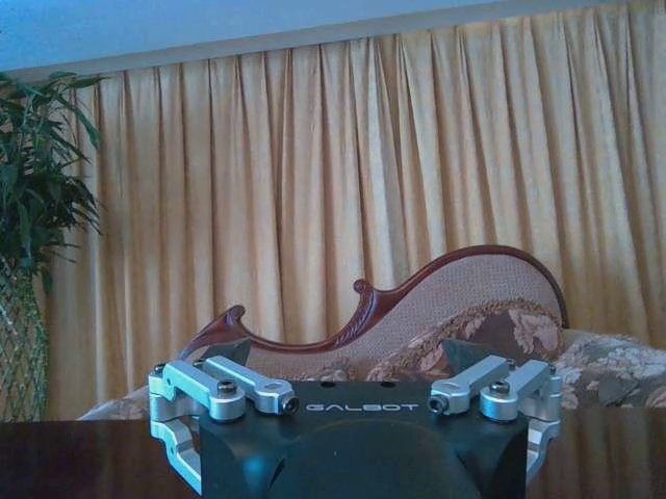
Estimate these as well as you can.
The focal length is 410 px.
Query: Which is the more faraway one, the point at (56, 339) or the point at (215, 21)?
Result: the point at (56, 339)
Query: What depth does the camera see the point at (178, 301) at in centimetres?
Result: 240cm
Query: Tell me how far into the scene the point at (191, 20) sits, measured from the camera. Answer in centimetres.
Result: 197cm
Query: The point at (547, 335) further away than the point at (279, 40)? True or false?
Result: false
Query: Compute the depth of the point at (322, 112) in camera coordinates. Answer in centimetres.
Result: 235cm
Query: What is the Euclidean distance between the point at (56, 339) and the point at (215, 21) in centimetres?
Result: 205cm
